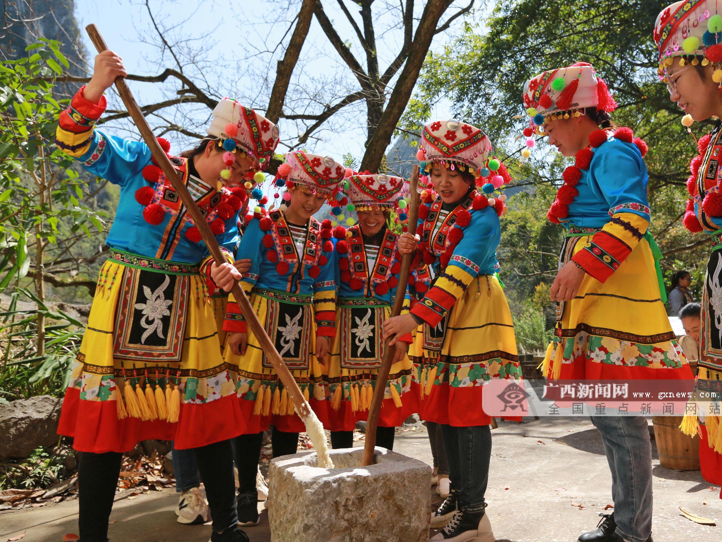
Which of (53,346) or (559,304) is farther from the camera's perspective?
(53,346)

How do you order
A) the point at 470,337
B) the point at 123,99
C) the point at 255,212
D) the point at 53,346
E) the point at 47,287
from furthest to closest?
the point at 47,287 → the point at 53,346 → the point at 255,212 → the point at 470,337 → the point at 123,99

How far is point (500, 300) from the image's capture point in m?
2.65

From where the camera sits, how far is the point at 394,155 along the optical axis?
6.57 m

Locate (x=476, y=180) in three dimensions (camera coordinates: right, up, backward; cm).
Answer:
(58, 46, -289)

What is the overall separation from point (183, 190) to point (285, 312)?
1049mm

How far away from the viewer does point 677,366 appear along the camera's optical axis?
84.8 inches

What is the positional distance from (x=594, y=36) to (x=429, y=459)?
236 inches

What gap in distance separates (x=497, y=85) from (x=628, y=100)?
1.85 metres

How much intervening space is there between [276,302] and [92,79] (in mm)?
1394

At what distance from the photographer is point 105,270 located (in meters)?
2.26

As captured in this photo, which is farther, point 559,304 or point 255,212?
point 255,212

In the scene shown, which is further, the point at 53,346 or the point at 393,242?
the point at 53,346

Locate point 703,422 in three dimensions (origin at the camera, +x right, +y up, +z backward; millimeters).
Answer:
(1073, -473, -1810)

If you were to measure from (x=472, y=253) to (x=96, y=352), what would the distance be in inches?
62.8

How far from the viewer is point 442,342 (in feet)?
8.84

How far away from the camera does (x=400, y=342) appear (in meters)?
2.52

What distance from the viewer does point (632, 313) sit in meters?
2.15

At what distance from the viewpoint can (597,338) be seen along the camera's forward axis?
218 cm

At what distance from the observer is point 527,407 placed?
2602mm

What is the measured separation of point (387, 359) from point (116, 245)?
1224 mm

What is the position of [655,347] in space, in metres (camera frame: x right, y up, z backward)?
(1.10, -0.28, -2.15)

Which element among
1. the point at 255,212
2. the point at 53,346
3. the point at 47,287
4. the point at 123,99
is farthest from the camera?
the point at 47,287
